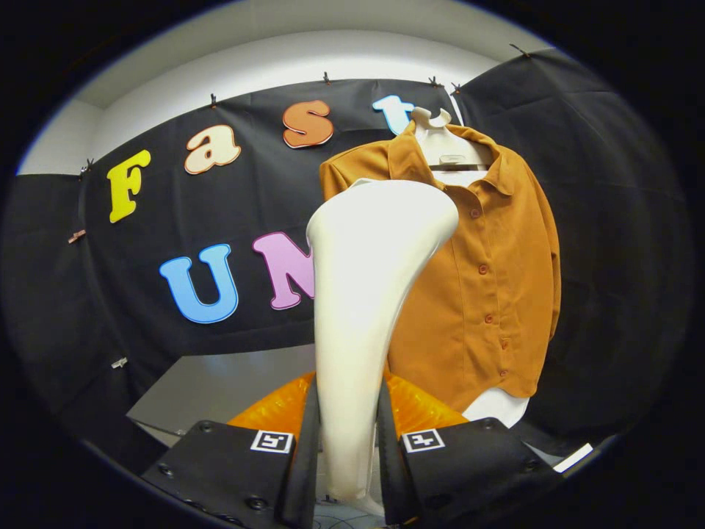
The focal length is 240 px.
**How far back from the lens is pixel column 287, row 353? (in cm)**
45.0 cm

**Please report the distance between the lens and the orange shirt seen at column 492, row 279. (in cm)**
30.2 cm

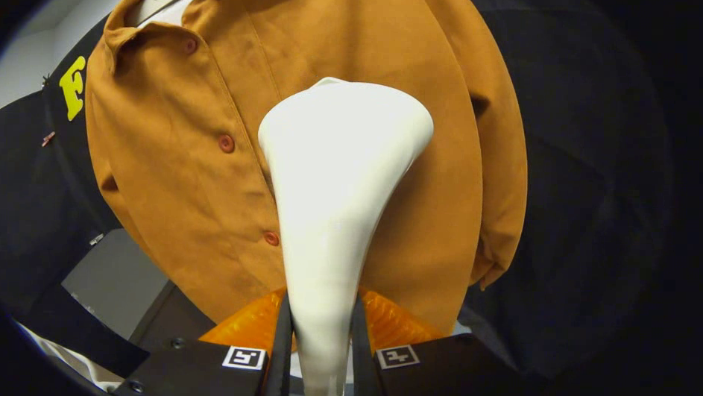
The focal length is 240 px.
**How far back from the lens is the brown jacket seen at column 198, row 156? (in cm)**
16.2 cm

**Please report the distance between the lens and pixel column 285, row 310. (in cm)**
11.0 cm

